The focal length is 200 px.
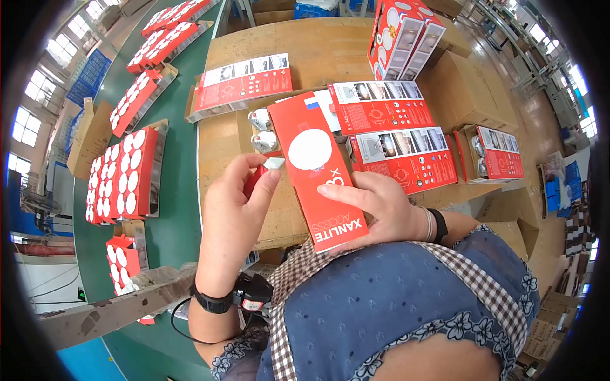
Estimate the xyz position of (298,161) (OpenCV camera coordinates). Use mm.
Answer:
(-7, -31, 212)

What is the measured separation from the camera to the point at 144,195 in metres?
0.48

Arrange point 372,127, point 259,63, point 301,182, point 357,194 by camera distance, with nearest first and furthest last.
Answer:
point 357,194, point 301,182, point 372,127, point 259,63

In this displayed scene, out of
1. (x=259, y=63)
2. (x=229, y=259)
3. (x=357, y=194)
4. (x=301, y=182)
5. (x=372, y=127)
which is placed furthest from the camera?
(x=259, y=63)

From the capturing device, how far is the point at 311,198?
0.21 m

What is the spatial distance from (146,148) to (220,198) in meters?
0.59

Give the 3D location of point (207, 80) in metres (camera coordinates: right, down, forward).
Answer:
(-0.333, -0.375, 0.530)

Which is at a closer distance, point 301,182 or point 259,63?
point 301,182

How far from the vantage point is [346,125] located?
493 mm

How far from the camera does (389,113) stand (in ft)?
1.63

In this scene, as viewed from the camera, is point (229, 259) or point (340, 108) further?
point (340, 108)

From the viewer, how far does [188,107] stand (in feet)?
1.80

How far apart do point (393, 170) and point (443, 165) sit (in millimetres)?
179

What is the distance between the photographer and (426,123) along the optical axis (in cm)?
48.7

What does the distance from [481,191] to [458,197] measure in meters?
0.14

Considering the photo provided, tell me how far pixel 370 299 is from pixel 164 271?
40.7 centimetres

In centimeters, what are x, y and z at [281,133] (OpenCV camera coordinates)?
(-2.7, -6.5, 21.8)

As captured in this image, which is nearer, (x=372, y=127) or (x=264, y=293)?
(x=264, y=293)

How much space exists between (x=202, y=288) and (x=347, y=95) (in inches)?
22.10

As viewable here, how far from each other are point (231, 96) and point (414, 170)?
1.879 feet

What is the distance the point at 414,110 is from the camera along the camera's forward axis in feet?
1.63

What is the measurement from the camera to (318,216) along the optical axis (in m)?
0.20

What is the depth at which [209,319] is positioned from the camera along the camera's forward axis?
0.20m
